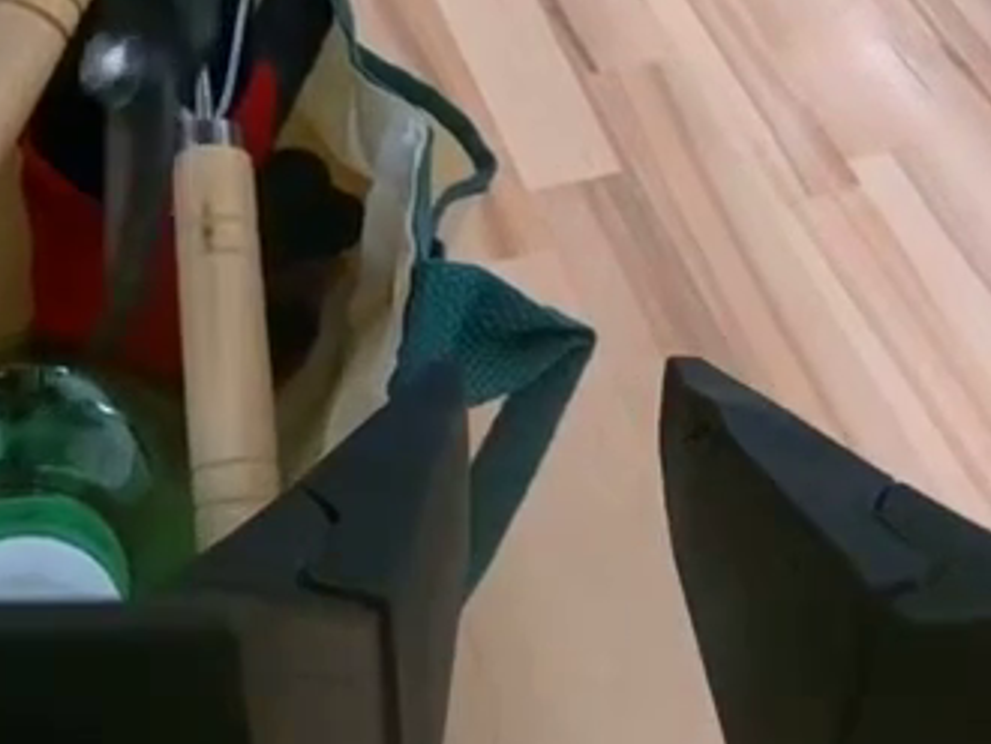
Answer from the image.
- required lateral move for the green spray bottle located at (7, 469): left
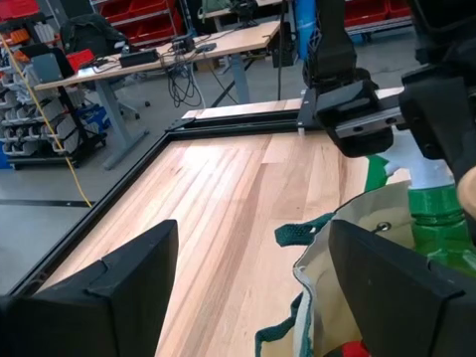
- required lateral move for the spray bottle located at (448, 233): right
